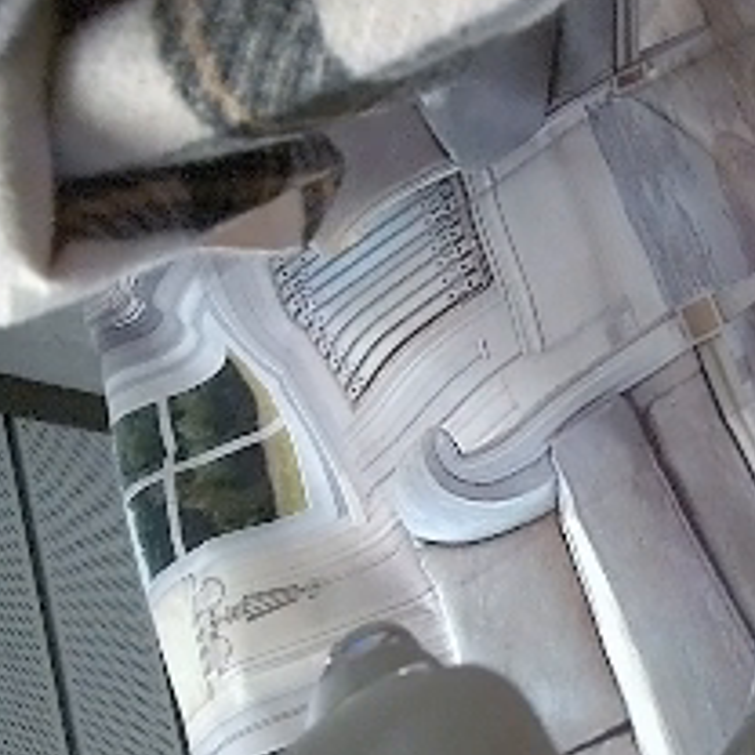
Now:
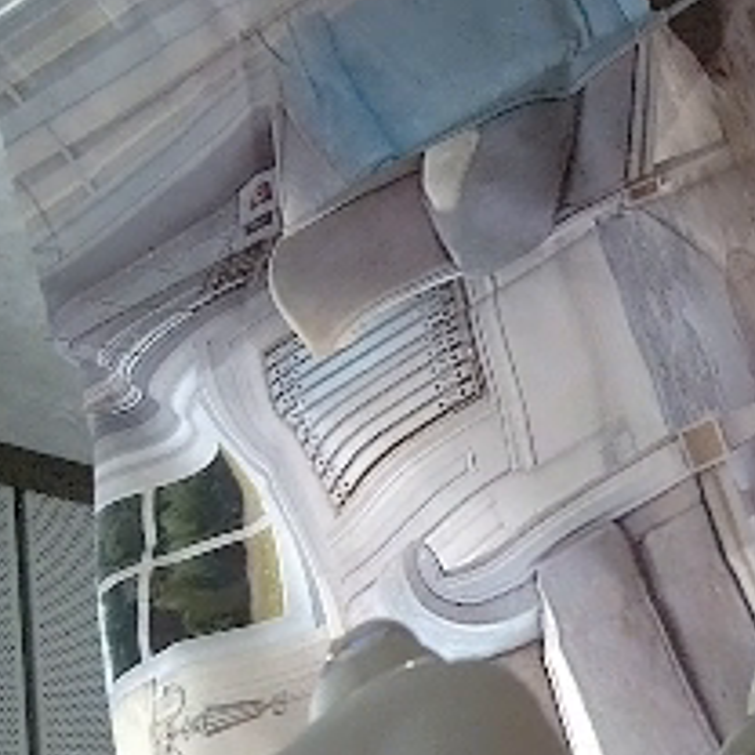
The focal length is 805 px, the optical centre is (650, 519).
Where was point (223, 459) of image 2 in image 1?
[233, 365]
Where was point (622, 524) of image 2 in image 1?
[629, 396]
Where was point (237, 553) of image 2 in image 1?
[256, 454]
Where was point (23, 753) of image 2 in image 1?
[45, 657]
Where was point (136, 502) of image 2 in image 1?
[152, 411]
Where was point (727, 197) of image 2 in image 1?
[712, 81]
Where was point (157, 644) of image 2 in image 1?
[190, 542]
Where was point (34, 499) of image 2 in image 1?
[22, 422]
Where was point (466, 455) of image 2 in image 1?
[477, 342]
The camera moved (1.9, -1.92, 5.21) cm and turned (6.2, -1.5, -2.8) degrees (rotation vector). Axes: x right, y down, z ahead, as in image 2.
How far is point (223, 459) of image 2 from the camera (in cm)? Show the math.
Same point in image 1: (233, 365)
Lens distortion: small, but non-square pixels can throw off triangulation
Depth by eye ≈ 74.5 cm
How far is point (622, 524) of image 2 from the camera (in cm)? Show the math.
Same point in image 1: (629, 396)
Lens distortion: small, but non-square pixels can throw off triangulation
Depth by eye ≈ 48.0 cm
